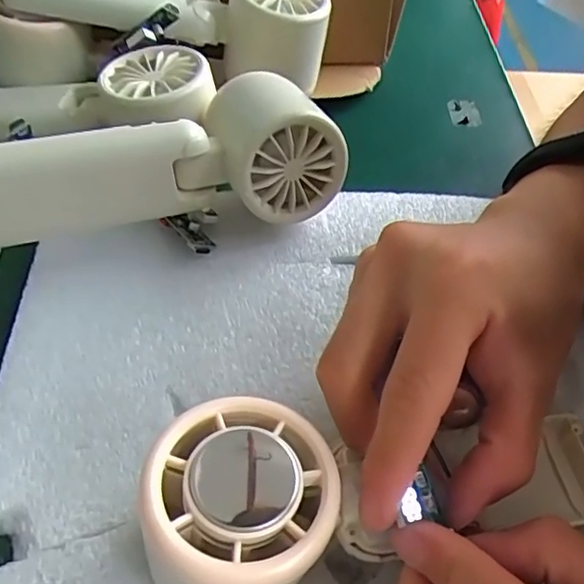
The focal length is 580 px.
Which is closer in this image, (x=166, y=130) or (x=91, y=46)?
(x=166, y=130)

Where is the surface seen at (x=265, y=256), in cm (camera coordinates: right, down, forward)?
(-1.2, -1.7, 28.7)

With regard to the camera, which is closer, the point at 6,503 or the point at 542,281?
the point at 542,281

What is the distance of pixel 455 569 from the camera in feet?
0.49

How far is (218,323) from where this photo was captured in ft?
0.86

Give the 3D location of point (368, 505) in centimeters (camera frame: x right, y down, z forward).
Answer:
(2.2, 6.2, 16.1)

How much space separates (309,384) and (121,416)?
0.07 metres

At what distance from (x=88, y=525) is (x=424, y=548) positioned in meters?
0.12

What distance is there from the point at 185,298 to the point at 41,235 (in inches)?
2.64

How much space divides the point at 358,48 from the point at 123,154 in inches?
8.01

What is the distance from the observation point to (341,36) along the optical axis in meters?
0.38

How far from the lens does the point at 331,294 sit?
0.27 meters

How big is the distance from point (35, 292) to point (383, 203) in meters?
0.17

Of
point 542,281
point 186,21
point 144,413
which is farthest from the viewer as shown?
point 186,21

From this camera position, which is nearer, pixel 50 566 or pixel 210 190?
pixel 50 566

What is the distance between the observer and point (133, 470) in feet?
0.71

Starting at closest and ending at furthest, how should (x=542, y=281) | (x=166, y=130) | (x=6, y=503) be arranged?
(x=542, y=281)
(x=6, y=503)
(x=166, y=130)

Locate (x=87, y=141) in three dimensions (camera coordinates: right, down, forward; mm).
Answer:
(-84, -62, 258)

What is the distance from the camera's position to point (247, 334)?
10.12 inches

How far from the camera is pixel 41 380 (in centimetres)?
23.9

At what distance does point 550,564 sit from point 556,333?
73mm

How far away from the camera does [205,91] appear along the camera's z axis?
29.3 centimetres

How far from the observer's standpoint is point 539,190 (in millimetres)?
242
